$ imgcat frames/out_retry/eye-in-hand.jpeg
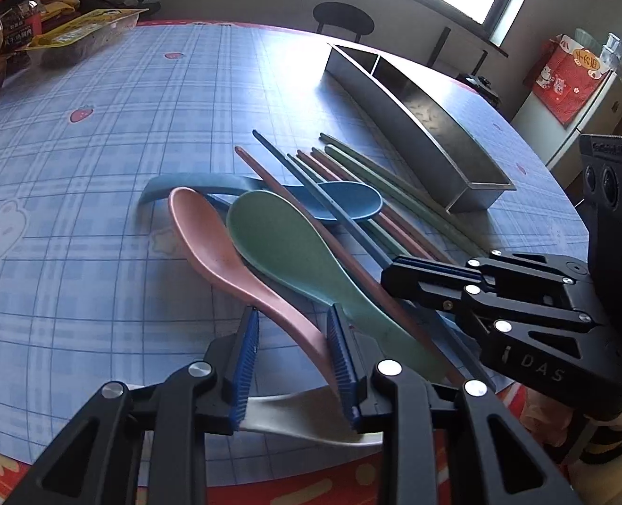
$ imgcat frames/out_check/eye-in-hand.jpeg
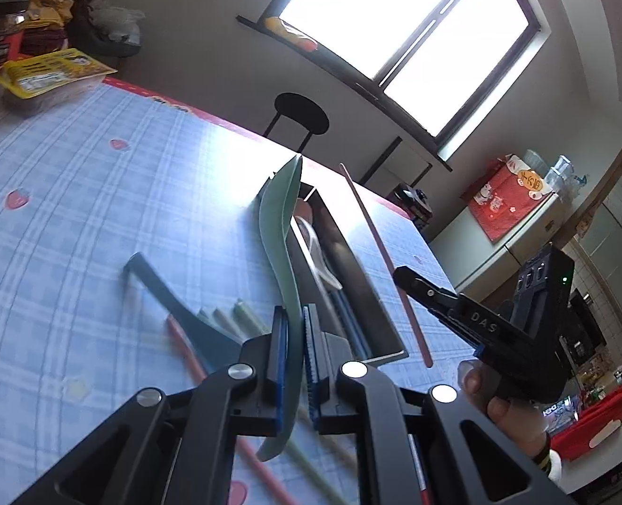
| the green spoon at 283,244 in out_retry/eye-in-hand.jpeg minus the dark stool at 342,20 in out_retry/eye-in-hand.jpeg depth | -71.1cm. |
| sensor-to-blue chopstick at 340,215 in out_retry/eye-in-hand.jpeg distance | 16.2cm. |
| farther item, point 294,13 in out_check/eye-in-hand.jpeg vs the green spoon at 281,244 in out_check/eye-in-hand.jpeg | Point 294,13 in out_check/eye-in-hand.jpeg. |
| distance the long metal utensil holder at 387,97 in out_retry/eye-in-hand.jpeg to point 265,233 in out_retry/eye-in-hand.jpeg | 21.0cm. |
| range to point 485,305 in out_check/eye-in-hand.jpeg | 201.8cm. |
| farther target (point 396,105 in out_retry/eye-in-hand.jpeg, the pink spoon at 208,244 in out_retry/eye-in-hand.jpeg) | Point 396,105 in out_retry/eye-in-hand.jpeg. |
